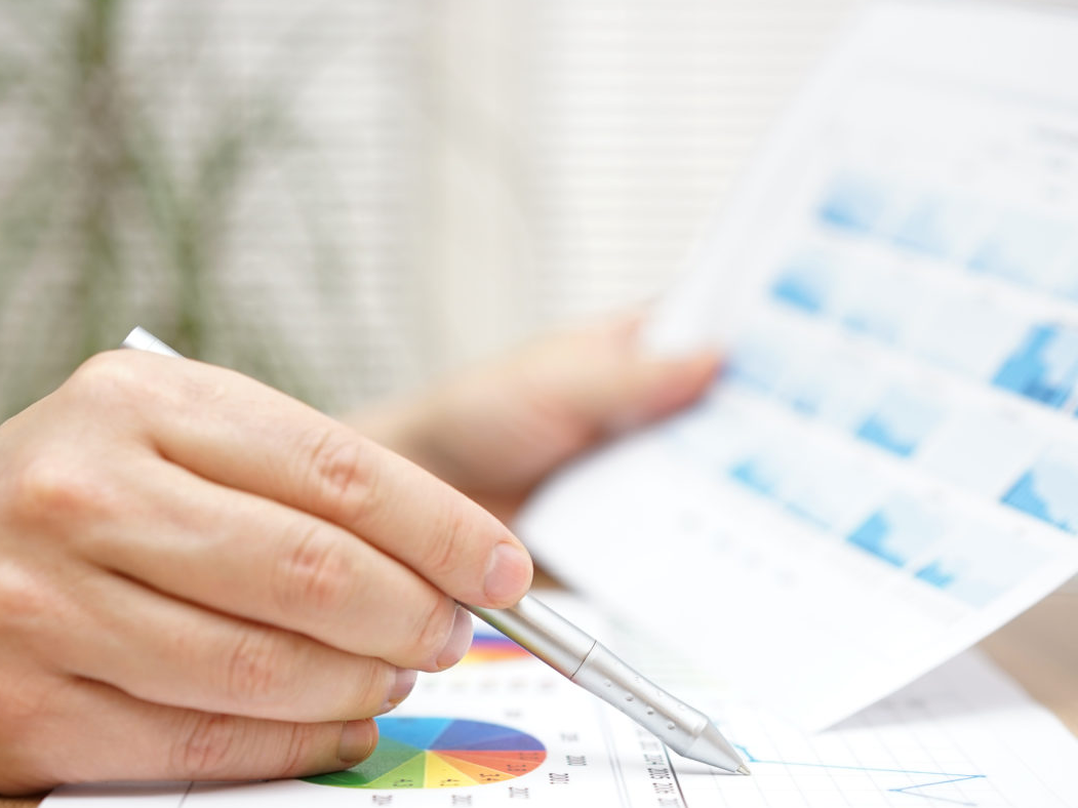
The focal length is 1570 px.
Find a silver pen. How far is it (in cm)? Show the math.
Position in the image: (584, 658)
Endpoints: (131, 336), (745, 774)
Apparent span = sqrt((745 - 131)**2 + (774 - 336)**2) = 754 px
Physical span ~ 13.9 cm
Depth = focal length * physical span / apparent span = 1570 * 13.9 / 754 = 28.9 cm
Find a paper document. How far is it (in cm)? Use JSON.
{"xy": [649, 794], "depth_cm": 27.8}
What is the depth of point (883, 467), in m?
0.384
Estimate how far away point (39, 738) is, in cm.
27.0
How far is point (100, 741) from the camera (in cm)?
27.4
